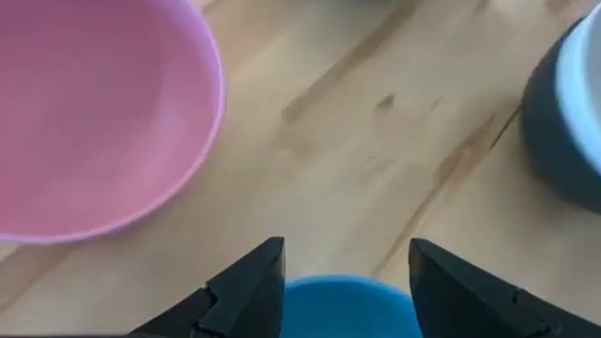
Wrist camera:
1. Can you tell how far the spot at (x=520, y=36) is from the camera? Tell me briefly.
Close to 351 mm.
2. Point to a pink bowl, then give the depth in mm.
(x=48, y=94), 245 mm
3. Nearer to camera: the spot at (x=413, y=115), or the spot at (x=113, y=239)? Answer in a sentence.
The spot at (x=113, y=239) is closer.
